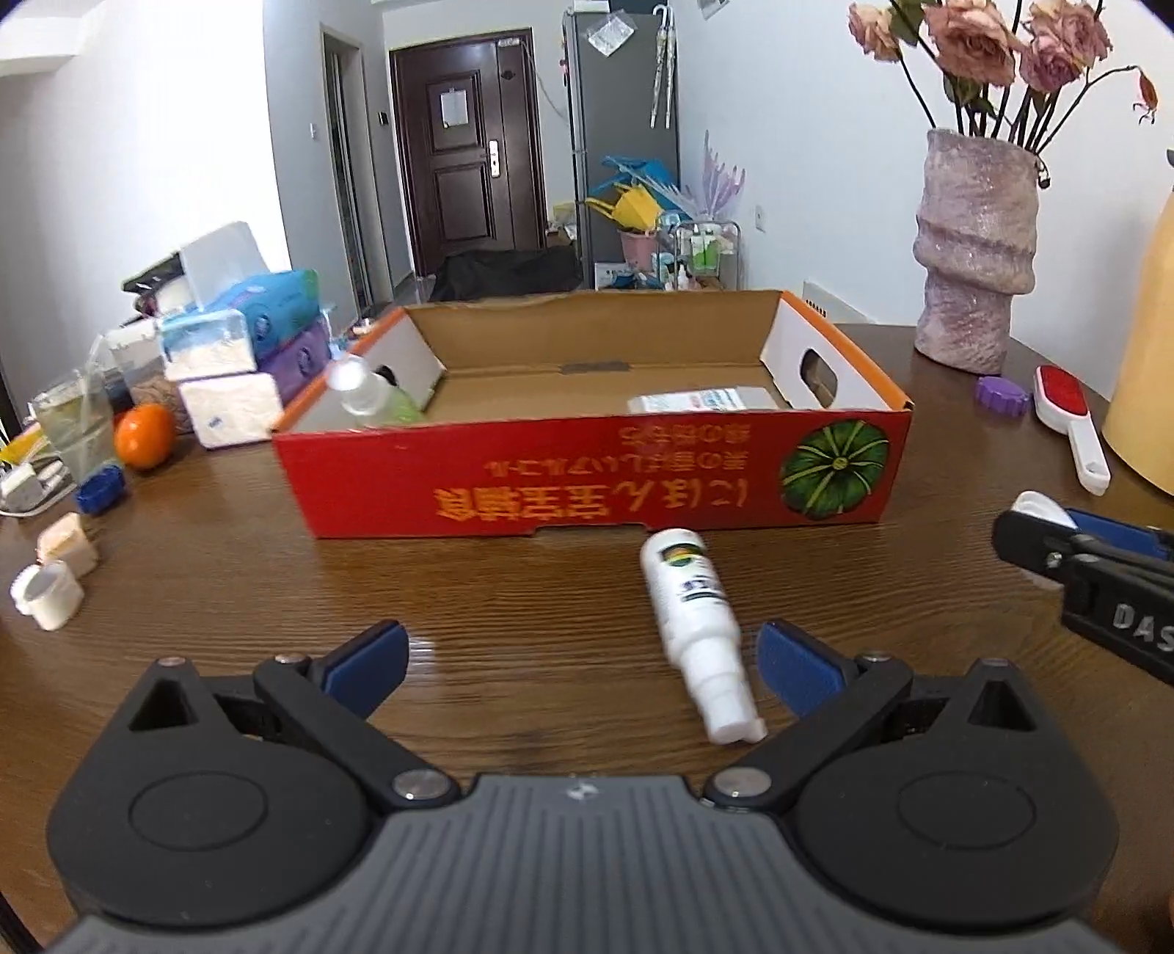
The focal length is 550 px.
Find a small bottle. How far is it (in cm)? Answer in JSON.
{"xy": [695, 617], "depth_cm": 19.8}
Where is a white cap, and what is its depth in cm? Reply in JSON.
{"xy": [711, 664], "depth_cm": 18.5}
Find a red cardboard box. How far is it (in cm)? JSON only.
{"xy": [532, 435], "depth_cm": 24.7}
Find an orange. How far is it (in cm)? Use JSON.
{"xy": [144, 435], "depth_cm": 36.9}
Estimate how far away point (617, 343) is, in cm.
45.6
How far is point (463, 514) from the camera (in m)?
0.278
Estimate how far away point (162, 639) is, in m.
0.227
